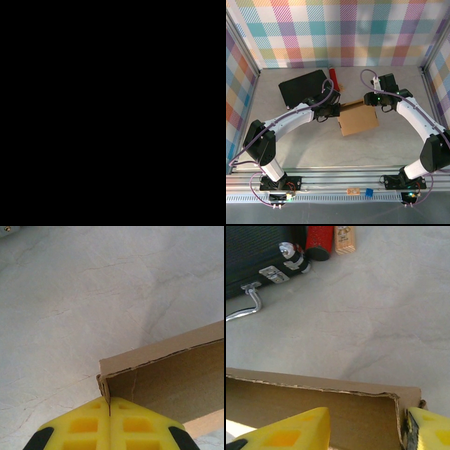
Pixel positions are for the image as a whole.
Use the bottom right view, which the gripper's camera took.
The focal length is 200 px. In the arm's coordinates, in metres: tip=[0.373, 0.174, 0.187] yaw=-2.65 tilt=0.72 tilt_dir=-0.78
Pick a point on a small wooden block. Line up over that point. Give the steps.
Small wooden block: at (344, 236)
Going straight down, the gripper lands at: (401, 398)
Offset right in the picture ≈ -0.070 m
Offset up in the picture ≈ 0.243 m
Picture right, in the arm's axes = (cos(yaw), sin(yaw)) = (cos(-2.65), sin(-2.65)) = (-0.882, -0.472)
Picture up, in the arm's axes = (-sin(yaw), cos(yaw)) = (0.472, -0.882)
Move = offset right × picture right + offset up × picture up = -0.070 × (-0.882, -0.472) + 0.243 × (0.472, -0.882) = (0.176, -0.181) m
Goal = tip + move = (0.373, 0.174) + (0.176, -0.181) = (0.549, -0.007) m
Distance to move = √(0.176² + (-0.181)²) = 0.252 m
Already lined up (within 0.02 m)? 0.252 ≥ 0.02, so no
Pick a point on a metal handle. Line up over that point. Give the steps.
Metal handle: at (237, 315)
Going straight down, the gripper lands at: (401, 398)
Offset right in the picture ≈ -0.277 m
Offset up in the picture ≈ 0.143 m
Picture right, in the arm's axes = (cos(yaw), sin(yaw)) = (cos(-2.65), sin(-2.65)) = (-0.882, -0.472)
Picture up, in the arm's axes = (-sin(yaw), cos(yaw)) = (0.472, -0.882)
Move = offset right × picture right + offset up × picture up = -0.277 × (-0.882, -0.472) + 0.143 × (0.472, -0.882) = (0.312, 0.005) m
Goal = tip + move = (0.373, 0.174) + (0.312, 0.005) = (0.685, 0.179) m
Distance to move = √(0.312² + 0.005²) = 0.312 m
Already lined up (within 0.02 m)? 0.312 ≥ 0.02, so no
